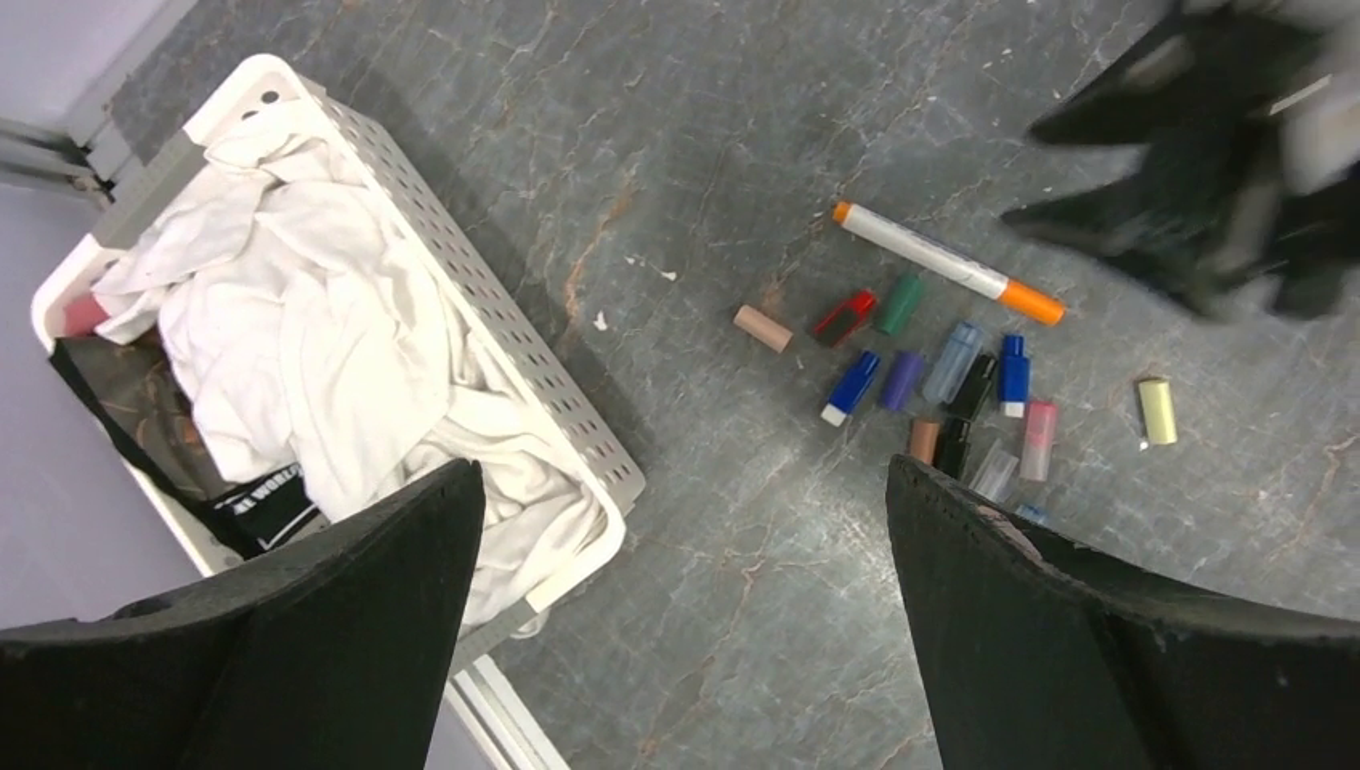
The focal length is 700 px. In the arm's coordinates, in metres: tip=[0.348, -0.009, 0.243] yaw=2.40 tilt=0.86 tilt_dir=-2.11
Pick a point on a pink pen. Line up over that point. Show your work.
Pink pen: at (1041, 416)
Going straight down, the gripper lands at: (782, 400)
Gap right in the image ≈ 0.130 m
Gap up in the image ≈ -0.006 m
Image right, in the arm's axes = (cos(yaw), sin(yaw)) = (cos(2.40), sin(2.40)) = (-0.737, 0.675)
Image up, in the arm's axes = (-sin(yaw), cos(yaw)) = (-0.675, -0.737)
Move = gap right * image right + gap up * image up = 0.130 * (-0.737, 0.675) + (-0.006) * (-0.675, -0.737) = (-0.092, 0.092) m
Goal = tip + move = (0.348, -0.009) + (-0.092, 0.092) = (0.256, 0.083) m
Distance to move = sqrt((-0.092)^2 + 0.092^2) = 0.130 m
Lined up already (within 0.02 m)? 0.130 >= 0.02, so no
